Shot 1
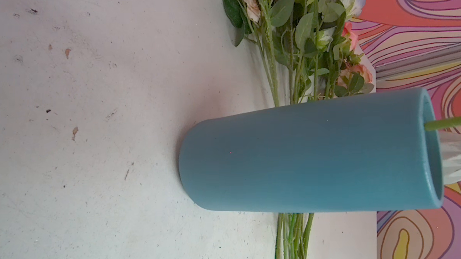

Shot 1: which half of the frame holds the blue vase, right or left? right
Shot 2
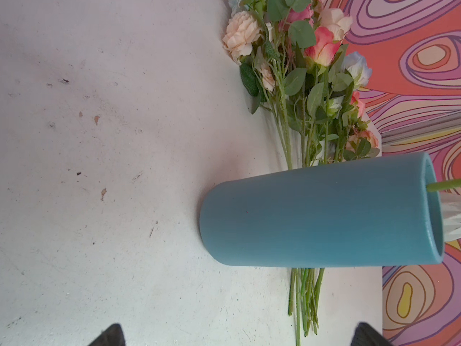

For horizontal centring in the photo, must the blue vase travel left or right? left
